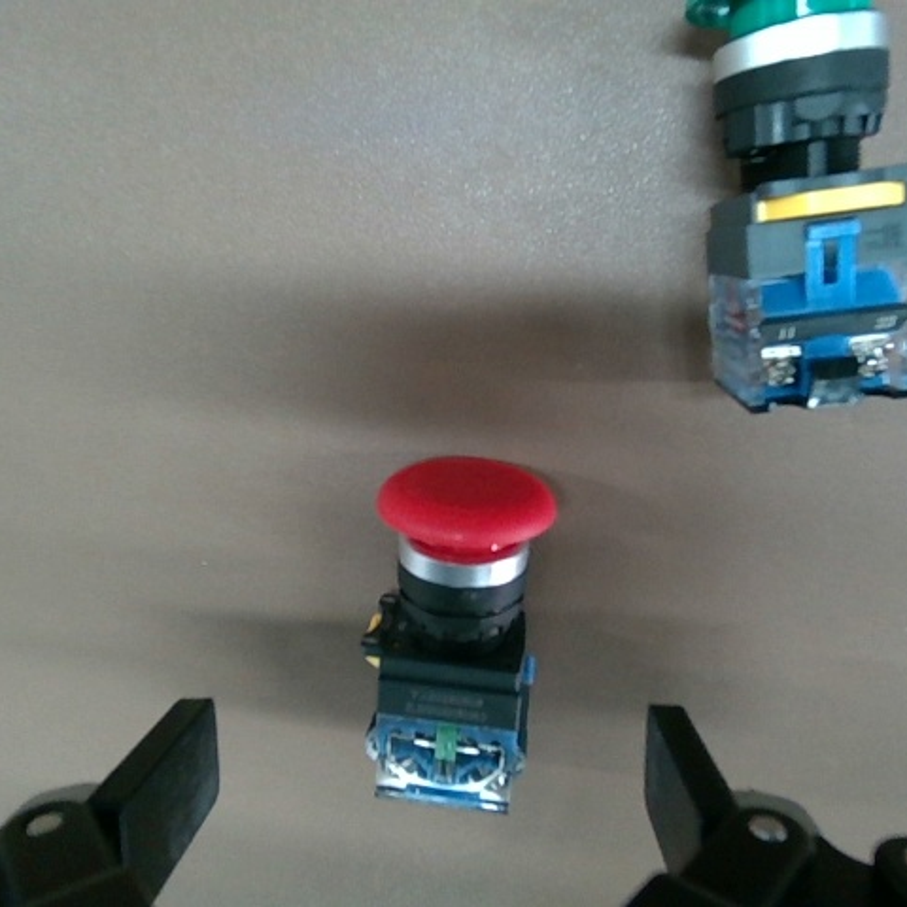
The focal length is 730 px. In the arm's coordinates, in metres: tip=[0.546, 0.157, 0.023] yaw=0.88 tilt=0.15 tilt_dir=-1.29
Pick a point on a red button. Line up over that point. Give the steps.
Red button: at (463, 567)
Going straight down, the gripper lands at: (438, 722)
Gap right in the picture: about 0.007 m
Gap up in the picture: about 0.039 m
Picture right, in the arm's axes = (cos(yaw), sin(yaw)) = (cos(0.88), sin(0.88)) = (0.637, 0.771)
Picture up, in the arm's axes = (-sin(yaw), cos(yaw)) = (-0.771, 0.637)
Move = gap right * picture right + gap up * picture up = 0.007 * (0.637, 0.771) + 0.039 * (-0.771, 0.637) = (-0.026, 0.030) m
New position = tip + move = (0.546, 0.157) + (-0.026, 0.030) = (0.520, 0.187) m
Length of the move = sqrt((-0.026)^2 + 0.030^2) = 0.040 m
Lined up before moving (within 0.02 m)? 0.040 >= 0.02, so no
